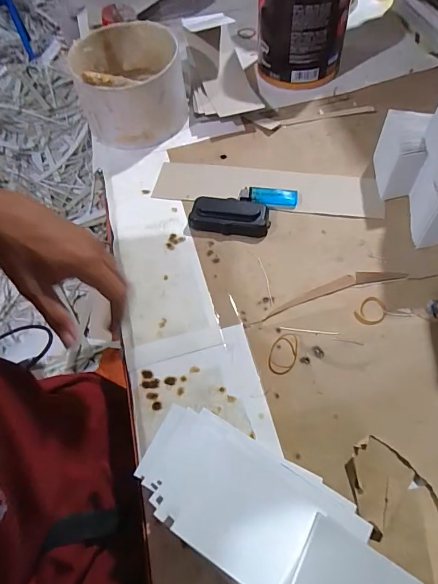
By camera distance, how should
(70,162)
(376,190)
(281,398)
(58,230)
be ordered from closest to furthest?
(58,230), (281,398), (376,190), (70,162)

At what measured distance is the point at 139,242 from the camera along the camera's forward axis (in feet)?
1.70

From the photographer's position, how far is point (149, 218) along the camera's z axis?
542 millimetres

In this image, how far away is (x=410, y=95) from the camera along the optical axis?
64.6cm

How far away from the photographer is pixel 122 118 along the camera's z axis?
1.877ft

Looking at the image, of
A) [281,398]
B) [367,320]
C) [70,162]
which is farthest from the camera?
[70,162]

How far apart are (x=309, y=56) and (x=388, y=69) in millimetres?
169

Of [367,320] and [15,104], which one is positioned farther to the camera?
[15,104]

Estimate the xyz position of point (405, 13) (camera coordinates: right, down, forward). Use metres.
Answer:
(0.381, -0.569, 0.772)

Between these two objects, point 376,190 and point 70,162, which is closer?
point 376,190

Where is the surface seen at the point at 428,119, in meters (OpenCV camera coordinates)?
(0.267, -0.220, 0.481)

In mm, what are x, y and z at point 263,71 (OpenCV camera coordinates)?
(79, -393, 673)

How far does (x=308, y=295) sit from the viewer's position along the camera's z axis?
1.504ft

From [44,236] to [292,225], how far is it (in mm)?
323

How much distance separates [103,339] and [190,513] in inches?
39.92

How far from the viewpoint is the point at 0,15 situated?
83.55 inches

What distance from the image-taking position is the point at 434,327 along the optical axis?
43.0 cm

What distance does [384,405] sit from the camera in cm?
38.8

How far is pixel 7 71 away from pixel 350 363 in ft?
7.02

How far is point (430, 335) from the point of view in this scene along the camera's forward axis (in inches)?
16.77

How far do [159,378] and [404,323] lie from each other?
0.29 m

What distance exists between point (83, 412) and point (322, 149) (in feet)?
1.69

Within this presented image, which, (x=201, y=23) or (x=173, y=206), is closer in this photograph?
(x=173, y=206)
